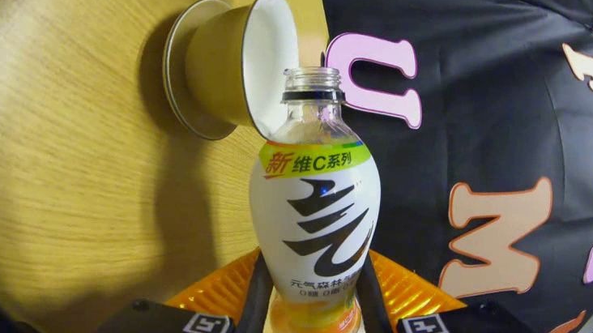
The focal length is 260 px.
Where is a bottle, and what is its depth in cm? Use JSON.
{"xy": [315, 190], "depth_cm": 9.1}
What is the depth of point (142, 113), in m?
0.091
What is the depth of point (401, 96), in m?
0.666
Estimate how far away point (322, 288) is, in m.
0.100
